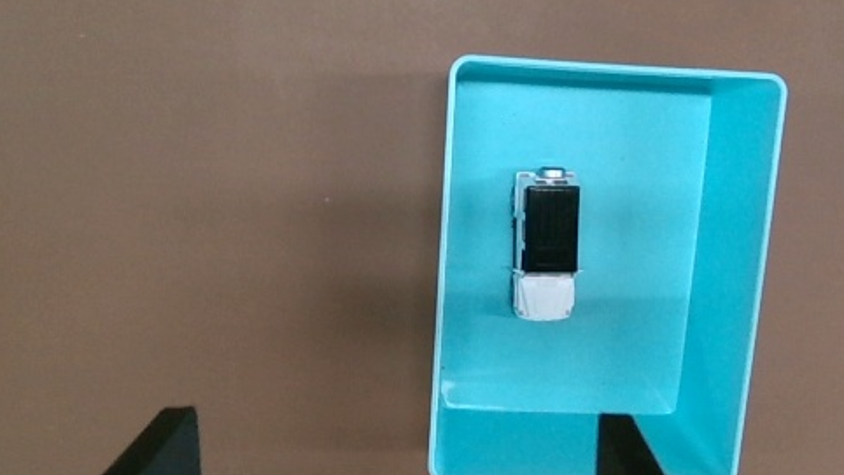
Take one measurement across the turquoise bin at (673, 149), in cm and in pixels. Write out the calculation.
Real size ≈ 25.5 cm
Opposite edges: (440, 268), (760, 287)
Size in the image = √((760 - 440)² + (287 - 268)²) = 321 px
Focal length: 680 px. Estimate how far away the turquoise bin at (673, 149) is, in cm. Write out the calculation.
Distance from the camera = focal length · real size / size in the image = 680 · 25.5 / 321 = 54.0 cm
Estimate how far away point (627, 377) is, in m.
0.614
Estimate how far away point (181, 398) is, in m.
0.594
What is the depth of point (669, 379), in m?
0.616
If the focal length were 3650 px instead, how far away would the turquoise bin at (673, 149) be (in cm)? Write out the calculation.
Distance from the camera = focal length · real size / size in the image = 3650 · 25.5 / 321 = 290.0 cm
